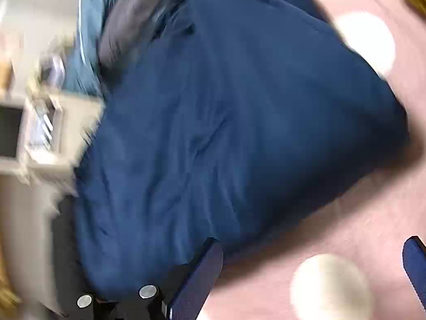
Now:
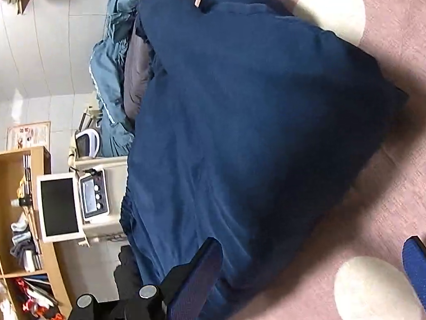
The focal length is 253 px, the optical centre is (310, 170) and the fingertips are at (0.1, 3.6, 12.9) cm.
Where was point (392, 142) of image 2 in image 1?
[383, 170]
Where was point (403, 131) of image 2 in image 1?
[394, 163]
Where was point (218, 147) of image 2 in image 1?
[256, 136]
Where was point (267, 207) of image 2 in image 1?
[284, 200]
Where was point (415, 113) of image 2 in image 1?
[407, 153]
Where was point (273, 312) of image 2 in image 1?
[222, 292]
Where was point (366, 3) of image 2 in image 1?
[397, 52]
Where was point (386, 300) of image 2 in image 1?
[342, 295]
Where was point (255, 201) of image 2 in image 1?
[275, 193]
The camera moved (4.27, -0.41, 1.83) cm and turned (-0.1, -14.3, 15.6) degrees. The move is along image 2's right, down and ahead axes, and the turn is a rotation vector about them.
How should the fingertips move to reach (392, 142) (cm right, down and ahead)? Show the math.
Match in image 1: (383, 170)
Lens distortion: small
Without the rotation = (383, 170) rotated by (0.1, 14.3, -15.6) degrees = (454, 138)
Shift in x = 454 - 392 = 62 px
Pixels from centre = 454 - 310 = 144 px
Depth = (focal length * move right - pixels from centre * move ahead) / shift = (253 * 4.27 - 144 * 1.83) / 62 = (1080.31 - 263.52) / 62 = 816.79 / 62 = 13.2 cm
Right of the camera: about 4.5 cm
Down from the camera: about -1.5 cm
Offset = (right, down, depth) - fingertips = (4.5, -1.5, 13.2) - (0.1, 3.6, 12.9) = (4.4, -5.1, 0.3) cm
Would the fingertips close on that exact spot? no
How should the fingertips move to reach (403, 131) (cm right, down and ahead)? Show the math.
Match in image 1: (394, 163)
Lens distortion: small
Without the rotation = (394, 163) rotated by (0.1, 14.3, -15.6) degrees = (465, 127)
Shift in x = 465 - 403 = 62 px
Pixels from centre = 465 - 310 = 155 px
Depth = (focal length * move right - pixels from centre * move ahead) / shift = (253 * 4.27 - 155 * 1.83) / 62 = (1080.31 - 283.65) / 62 = 796.66 / 62 = 12.8 cm
Right of the camera: about 5.0 cm
Down from the camera: about -2.1 cm
Offset = (right, down, depth) - fingertips = (5.0, -2.1, 12.8) - (0.1, 3.6, 12.9) = (4.9, -5.7, -0.1) cm
Would the fingertips close on that exact spot? no
